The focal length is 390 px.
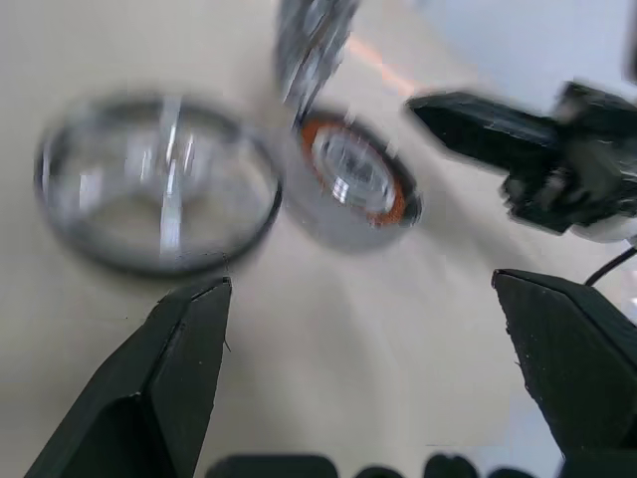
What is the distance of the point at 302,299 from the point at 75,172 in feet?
0.32

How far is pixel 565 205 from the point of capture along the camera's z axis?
197 mm

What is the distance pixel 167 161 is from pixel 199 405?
0.11 meters

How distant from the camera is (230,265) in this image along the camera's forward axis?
0.508 ft

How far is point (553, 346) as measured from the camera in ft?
0.26

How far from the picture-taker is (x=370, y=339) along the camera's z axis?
181 mm

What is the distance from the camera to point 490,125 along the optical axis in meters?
0.18

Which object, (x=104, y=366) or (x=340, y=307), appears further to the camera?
(x=340, y=307)

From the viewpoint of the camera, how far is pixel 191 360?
0.242ft

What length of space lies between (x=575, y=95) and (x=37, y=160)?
0.23 m

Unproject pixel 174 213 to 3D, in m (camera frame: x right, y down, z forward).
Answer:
(-0.056, -0.011, 0.152)

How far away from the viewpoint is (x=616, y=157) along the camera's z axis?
6.52 inches

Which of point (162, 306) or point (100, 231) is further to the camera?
point (100, 231)

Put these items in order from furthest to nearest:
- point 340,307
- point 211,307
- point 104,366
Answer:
1. point 340,307
2. point 211,307
3. point 104,366

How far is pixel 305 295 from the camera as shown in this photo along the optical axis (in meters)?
0.17

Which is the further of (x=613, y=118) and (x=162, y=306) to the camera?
(x=613, y=118)

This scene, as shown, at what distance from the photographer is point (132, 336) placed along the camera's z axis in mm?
70

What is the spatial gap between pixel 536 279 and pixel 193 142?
0.15 m

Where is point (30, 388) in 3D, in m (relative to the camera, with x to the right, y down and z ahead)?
(-0.077, 0.039, 0.102)

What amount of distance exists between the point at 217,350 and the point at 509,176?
0.576 feet

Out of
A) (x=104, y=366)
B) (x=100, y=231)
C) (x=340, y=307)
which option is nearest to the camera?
(x=104, y=366)

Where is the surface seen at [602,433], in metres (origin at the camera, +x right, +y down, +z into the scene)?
(0.047, 0.032, 0.065)

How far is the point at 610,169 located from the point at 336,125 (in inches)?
5.20
